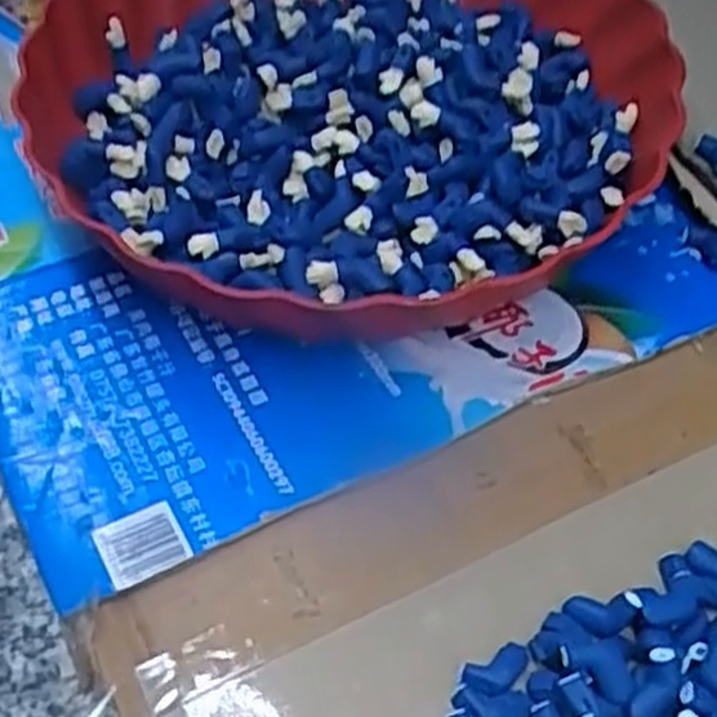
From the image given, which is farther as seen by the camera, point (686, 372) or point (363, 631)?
point (686, 372)

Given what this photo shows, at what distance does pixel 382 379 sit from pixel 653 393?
9.7 centimetres

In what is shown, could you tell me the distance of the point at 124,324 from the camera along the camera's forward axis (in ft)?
1.254

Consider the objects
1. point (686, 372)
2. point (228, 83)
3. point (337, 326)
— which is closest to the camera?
point (337, 326)

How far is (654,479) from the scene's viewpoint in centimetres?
34.6

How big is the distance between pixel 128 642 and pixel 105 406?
89mm

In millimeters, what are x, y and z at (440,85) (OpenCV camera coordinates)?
(31, -105, 412)

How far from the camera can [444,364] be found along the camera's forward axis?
1.226ft

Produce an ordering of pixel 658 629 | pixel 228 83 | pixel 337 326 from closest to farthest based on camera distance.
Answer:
pixel 658 629
pixel 337 326
pixel 228 83

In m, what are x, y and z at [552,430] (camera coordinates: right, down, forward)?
(0.067, 0.025, 0.359)

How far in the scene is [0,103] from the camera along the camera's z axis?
47.1cm

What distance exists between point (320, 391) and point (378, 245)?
56mm

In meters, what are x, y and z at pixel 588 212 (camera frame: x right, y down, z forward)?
(0.082, -0.052, 0.380)

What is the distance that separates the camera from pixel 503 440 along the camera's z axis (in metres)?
0.354

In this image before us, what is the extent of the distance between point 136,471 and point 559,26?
27.8cm

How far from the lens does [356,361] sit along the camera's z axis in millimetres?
368

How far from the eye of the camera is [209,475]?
13.33 inches

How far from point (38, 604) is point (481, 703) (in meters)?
0.142

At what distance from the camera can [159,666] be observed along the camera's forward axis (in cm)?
29.7

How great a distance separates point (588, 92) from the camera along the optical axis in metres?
0.441

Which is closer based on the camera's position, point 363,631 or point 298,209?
point 363,631

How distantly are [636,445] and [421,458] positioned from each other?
74mm

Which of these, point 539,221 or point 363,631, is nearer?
point 363,631
